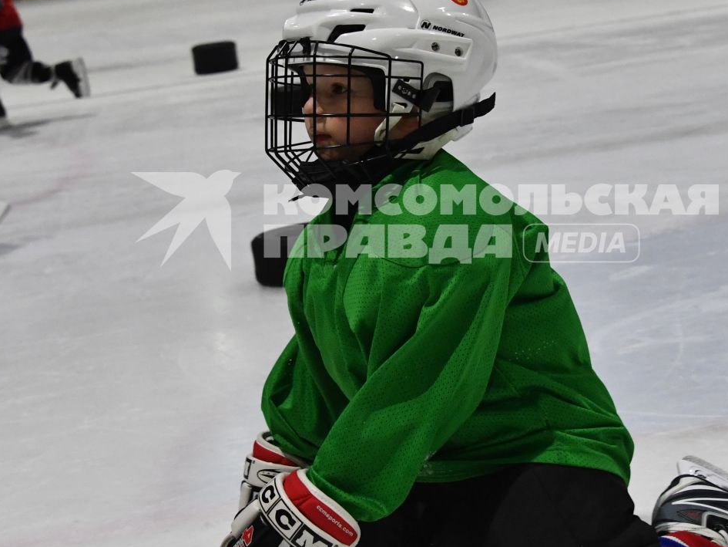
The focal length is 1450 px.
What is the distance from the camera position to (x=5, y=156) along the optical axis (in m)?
5.94

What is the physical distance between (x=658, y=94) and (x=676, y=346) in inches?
113

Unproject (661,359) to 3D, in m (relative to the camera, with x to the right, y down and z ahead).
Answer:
(0.50, 0.14, 2.42)

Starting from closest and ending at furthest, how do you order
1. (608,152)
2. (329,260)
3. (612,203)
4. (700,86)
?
(329,260), (612,203), (608,152), (700,86)

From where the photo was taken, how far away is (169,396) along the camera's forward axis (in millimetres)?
2592

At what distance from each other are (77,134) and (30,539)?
4.33 metres

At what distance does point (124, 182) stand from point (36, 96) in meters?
3.12

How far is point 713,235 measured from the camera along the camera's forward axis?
3.22m

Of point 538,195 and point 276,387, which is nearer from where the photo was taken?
point 276,387

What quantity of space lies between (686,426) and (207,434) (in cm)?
76

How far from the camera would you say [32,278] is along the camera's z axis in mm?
3686

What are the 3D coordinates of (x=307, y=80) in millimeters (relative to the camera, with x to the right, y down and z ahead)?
(-59, -204, 1533)

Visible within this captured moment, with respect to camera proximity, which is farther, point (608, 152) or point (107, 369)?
point (608, 152)

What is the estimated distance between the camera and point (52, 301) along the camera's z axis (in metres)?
3.43

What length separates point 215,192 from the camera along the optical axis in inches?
182

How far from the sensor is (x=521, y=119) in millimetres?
5137

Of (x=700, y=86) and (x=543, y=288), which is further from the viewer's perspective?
(x=700, y=86)

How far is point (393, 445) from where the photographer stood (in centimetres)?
138

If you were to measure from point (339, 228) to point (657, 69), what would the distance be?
4.46 m

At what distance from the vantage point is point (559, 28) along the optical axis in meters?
7.70

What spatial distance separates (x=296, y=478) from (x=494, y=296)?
257mm

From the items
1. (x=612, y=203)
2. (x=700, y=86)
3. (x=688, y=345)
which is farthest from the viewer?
(x=700, y=86)

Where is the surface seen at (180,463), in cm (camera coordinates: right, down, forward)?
(-28, 29, 224)
